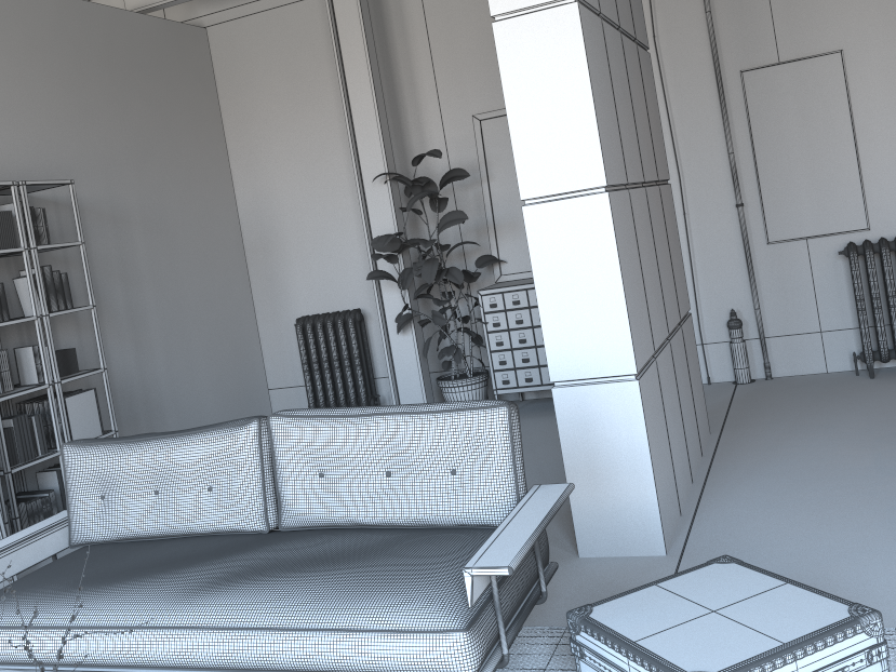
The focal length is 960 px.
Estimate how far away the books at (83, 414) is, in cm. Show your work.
Edge pixels: (79, 390), (87, 439)
Physical size ≈ 31.6 cm
Size in pixels = √((87 − 79)² + (439 − 390)²) = 50 px
Distance = focal length × physical size ÷ size in pixels = 960 × 31.6 ÷ 50 = 606.7 cm
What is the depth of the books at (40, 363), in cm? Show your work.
Edge pixels: (35, 345), (42, 382)
Physical size ≈ 24.3 cm
Size in pixels = √((42 − 35)² + (382 − 345)²) = 38 px
Distance = focal length × physical size ÷ size in pixels = 960 × 24.3 ÷ 38 = 613.9 cm
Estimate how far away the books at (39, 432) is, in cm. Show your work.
Edge pixels: (36, 414), (44, 455)
Physical size ≈ 26.1 cm
Size in pixels = √((44 − 36)² + (455 − 414)²) = 42 px
Distance = focal length × physical size ÷ size in pixels = 960 × 26.1 ÷ 42 = 596.6 cm
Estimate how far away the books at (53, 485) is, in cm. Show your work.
Edge pixels: (47, 468), (55, 513)
Physical size ≈ 29.0 cm
Size in pixels = √((55 − 47)² + (513 − 468)²) = 46 px
Distance = focal length × physical size ÷ size in pixels = 960 × 29.0 ÷ 46 = 605.2 cm
